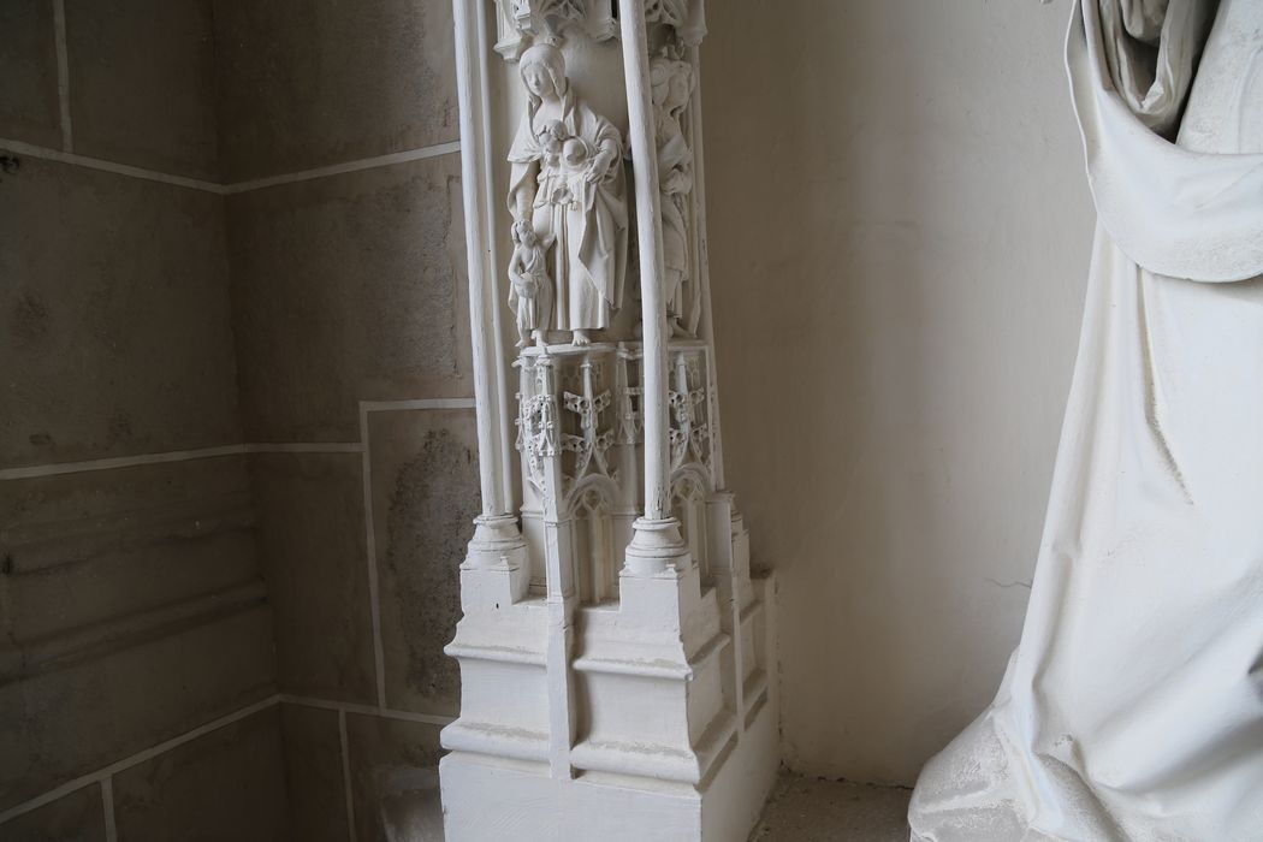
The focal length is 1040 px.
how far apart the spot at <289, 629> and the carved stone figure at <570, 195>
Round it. 91 centimetres
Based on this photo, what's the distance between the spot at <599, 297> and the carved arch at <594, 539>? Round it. 30 centimetres
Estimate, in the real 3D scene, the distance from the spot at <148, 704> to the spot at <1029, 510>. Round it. 128 centimetres
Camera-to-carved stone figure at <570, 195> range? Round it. 121 centimetres
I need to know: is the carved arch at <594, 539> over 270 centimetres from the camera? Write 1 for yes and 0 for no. 0
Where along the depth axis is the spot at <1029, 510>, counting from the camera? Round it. 135 centimetres
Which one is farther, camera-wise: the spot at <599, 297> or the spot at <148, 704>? the spot at <148, 704>
